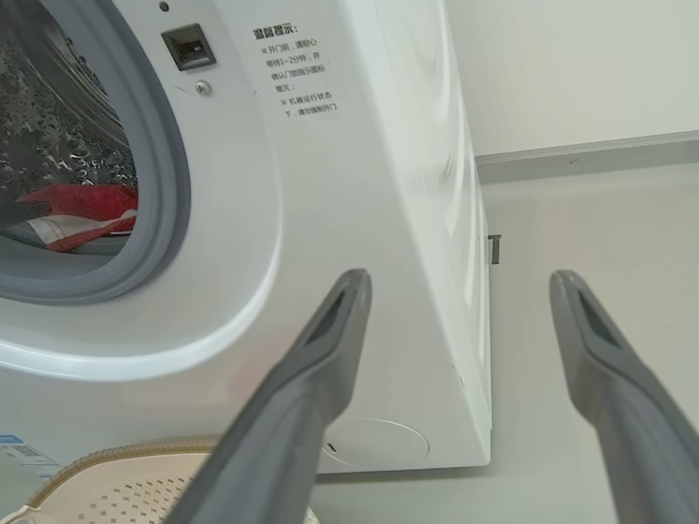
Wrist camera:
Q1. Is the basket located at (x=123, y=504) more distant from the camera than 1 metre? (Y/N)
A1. N

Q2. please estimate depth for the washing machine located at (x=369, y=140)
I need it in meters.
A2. 0.251 metres

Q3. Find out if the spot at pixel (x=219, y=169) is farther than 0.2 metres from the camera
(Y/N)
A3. Y

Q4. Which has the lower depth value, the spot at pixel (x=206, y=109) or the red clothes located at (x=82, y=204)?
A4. The spot at pixel (x=206, y=109)

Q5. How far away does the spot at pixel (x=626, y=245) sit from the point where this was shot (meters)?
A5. 0.648 metres

